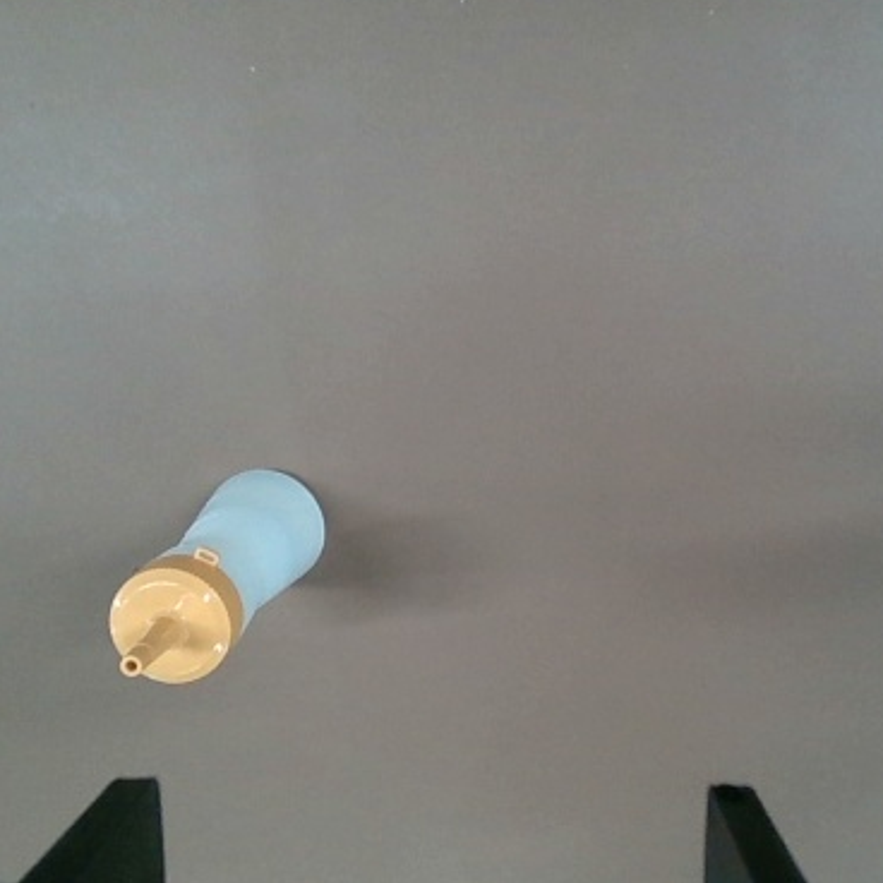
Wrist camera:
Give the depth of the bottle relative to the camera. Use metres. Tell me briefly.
Its depth is about 0.395 m.
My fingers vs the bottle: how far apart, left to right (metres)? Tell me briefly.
Looks like 0.122 m to the left.
